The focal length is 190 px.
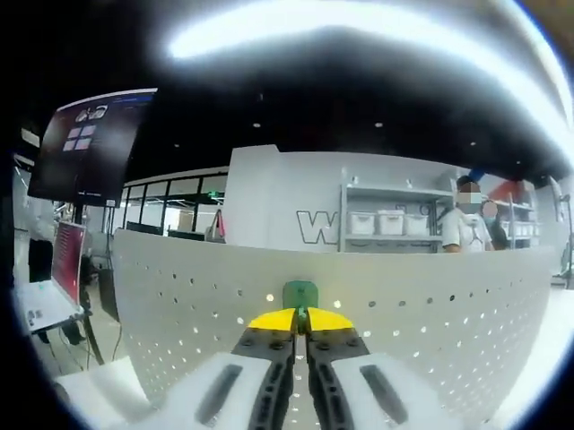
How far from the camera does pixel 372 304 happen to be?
12.2 centimetres

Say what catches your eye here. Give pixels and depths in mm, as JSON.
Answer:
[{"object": "small green hook", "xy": [300, 294], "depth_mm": 125}]

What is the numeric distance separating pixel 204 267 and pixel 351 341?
0.13m

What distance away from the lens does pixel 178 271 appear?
0.15 meters

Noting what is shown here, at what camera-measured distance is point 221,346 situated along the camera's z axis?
0.14 m

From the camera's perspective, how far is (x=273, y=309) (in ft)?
0.44

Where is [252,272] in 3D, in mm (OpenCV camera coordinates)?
(-35, 41, 140)

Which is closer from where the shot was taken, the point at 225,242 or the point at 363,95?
the point at 363,95

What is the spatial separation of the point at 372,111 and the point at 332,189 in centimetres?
126.6

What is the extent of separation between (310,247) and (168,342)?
8.176 ft

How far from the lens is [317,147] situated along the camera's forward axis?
2839 mm

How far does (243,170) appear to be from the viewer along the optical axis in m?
2.77

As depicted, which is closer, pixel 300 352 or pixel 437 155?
pixel 300 352

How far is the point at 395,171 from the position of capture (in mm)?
2628

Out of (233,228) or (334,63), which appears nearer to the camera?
(334,63)

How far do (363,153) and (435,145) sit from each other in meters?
1.28

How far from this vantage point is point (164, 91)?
154.0 cm

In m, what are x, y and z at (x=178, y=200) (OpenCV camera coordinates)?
(-2.739, -0.453, 3.715)
